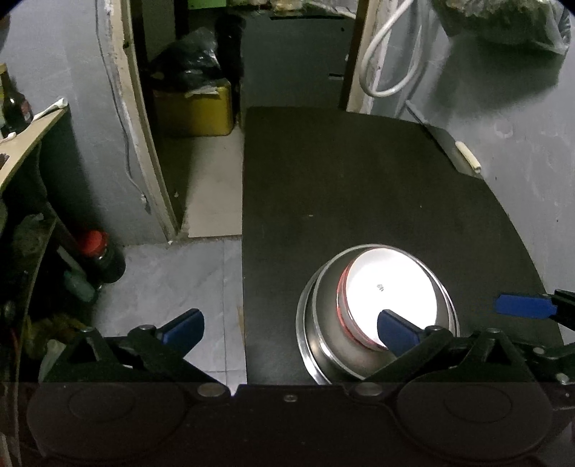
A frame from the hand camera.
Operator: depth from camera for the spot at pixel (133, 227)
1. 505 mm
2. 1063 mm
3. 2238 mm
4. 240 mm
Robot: 2
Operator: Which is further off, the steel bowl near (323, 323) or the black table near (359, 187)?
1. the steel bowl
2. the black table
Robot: 2
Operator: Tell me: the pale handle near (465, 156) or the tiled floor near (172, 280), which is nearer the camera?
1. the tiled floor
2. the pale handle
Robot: 2
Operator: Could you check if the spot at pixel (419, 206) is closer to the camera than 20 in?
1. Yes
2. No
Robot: 1
